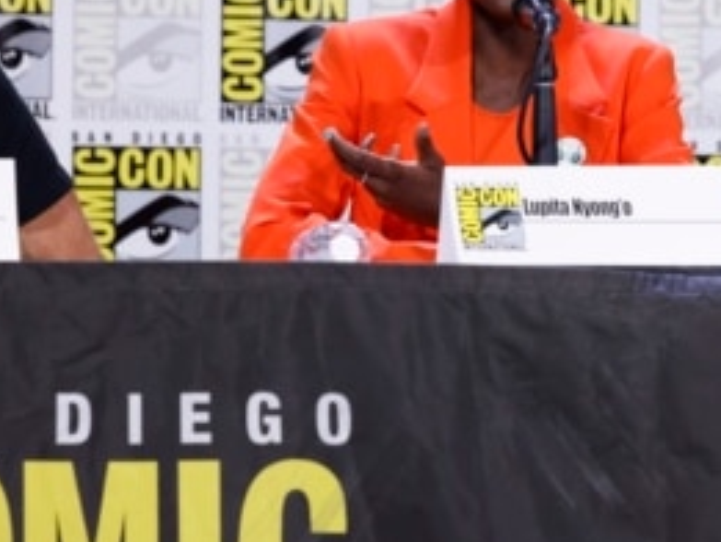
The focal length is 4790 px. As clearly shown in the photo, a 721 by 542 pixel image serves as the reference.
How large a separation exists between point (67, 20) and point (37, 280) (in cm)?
441

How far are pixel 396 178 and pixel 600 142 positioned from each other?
0.91 meters

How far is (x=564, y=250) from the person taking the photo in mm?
4661

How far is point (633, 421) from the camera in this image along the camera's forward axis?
4.46 meters

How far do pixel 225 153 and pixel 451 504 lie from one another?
4457 mm

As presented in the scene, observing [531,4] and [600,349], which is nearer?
[600,349]

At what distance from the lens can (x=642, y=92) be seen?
264 inches

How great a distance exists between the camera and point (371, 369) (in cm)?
442

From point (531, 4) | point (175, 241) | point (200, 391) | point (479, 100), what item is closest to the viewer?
point (200, 391)

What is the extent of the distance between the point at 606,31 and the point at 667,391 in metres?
2.47

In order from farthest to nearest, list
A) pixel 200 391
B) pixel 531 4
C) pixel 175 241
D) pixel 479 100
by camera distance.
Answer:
pixel 175 241, pixel 479 100, pixel 531 4, pixel 200 391

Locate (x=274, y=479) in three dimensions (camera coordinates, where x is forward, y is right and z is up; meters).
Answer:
(4.36, -0.08, -0.19)

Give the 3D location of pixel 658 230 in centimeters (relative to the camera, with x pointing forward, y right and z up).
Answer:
(473, 29, 4)

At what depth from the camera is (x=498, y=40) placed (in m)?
6.84

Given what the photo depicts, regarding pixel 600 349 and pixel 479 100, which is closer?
pixel 600 349

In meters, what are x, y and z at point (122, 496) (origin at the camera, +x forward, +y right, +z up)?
(4.33, -0.21, -0.20)

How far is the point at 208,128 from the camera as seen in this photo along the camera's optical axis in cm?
882

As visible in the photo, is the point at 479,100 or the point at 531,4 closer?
the point at 531,4

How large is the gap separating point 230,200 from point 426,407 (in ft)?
14.4

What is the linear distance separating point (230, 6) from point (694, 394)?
441cm

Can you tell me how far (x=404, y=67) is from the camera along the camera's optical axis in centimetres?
675

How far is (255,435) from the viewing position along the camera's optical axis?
438 centimetres

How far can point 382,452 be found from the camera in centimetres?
440
